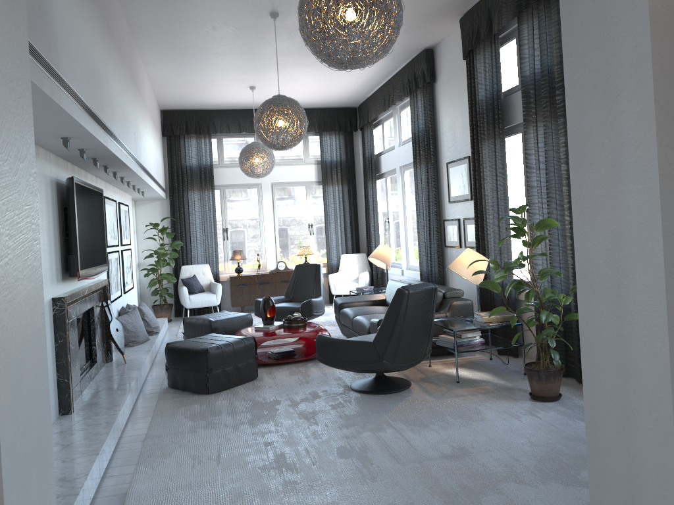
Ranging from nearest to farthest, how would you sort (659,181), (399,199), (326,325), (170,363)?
(659,181) → (170,363) → (326,325) → (399,199)

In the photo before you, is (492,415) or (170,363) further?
(170,363)

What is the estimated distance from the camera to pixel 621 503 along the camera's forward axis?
139 cm

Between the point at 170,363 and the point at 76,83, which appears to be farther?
the point at 170,363

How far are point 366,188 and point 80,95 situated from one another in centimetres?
682

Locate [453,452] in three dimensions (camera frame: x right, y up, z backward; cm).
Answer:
(63, -121, -316)

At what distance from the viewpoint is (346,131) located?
9852mm

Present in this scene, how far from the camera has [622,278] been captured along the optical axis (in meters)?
1.34

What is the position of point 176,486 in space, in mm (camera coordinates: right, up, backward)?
(-805, -1287, -2916)

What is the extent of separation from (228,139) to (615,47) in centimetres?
869

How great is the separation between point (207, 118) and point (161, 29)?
3.64 metres

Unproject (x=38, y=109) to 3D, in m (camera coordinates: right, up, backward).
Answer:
(-1.38, 0.55, -2.70)

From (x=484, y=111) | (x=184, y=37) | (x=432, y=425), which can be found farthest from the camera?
(x=184, y=37)

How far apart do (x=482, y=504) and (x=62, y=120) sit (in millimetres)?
2726

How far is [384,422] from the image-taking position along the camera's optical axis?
12.2 feet

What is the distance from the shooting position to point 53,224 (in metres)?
3.92

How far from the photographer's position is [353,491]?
2.74m

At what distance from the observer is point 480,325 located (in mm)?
4666

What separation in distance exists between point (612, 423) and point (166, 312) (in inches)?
316

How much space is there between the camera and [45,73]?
2420 millimetres

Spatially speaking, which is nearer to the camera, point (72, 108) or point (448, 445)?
point (72, 108)

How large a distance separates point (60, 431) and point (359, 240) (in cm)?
686

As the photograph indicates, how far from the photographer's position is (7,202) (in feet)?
3.41
